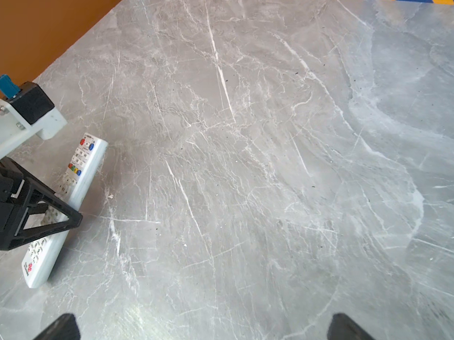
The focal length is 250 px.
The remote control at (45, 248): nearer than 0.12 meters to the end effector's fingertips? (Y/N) N
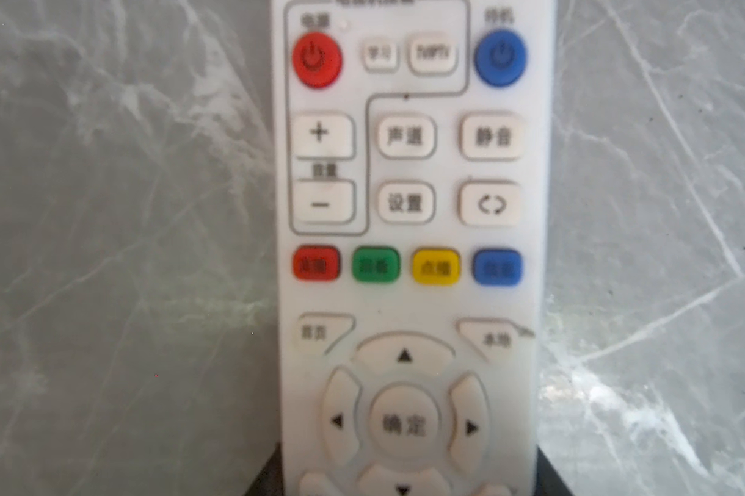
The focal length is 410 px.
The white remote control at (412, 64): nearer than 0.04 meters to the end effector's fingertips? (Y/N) N
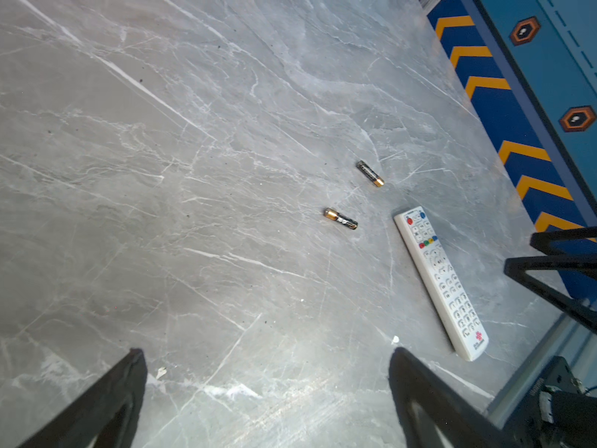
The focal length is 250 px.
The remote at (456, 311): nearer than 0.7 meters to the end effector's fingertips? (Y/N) Y
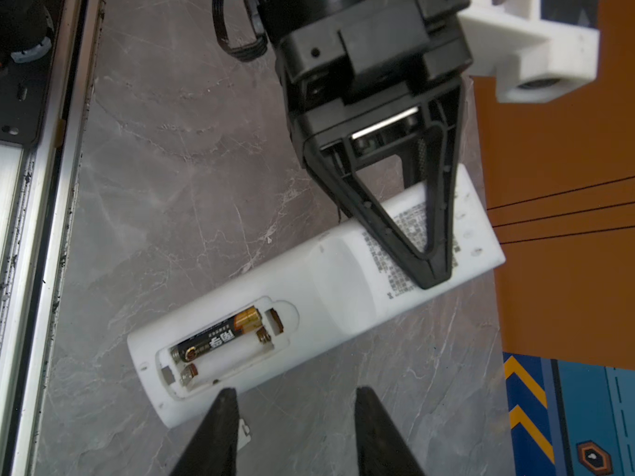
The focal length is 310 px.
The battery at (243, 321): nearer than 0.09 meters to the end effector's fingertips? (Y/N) Y
